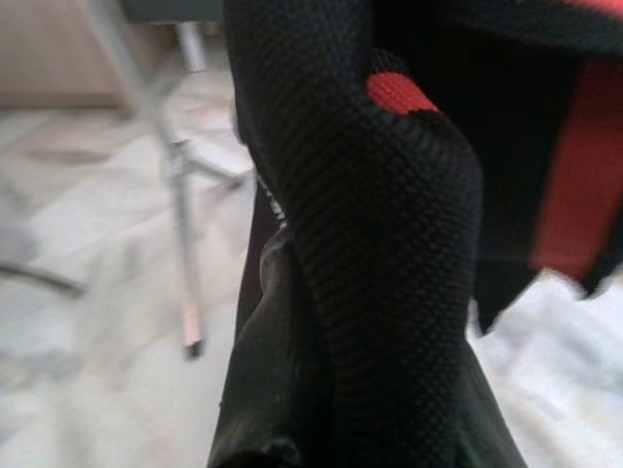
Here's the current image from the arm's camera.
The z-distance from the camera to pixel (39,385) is 73.5 cm.
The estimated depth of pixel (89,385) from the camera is 73.2 cm.
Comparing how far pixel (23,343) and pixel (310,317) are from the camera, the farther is pixel (23,343).
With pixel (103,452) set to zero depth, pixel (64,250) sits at 22.2 cm.
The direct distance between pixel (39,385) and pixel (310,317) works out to 87.1 cm.
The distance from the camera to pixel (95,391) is 72.6 cm.
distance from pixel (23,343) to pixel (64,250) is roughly 20.6 cm
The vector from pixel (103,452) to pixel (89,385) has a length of 12.1 cm.
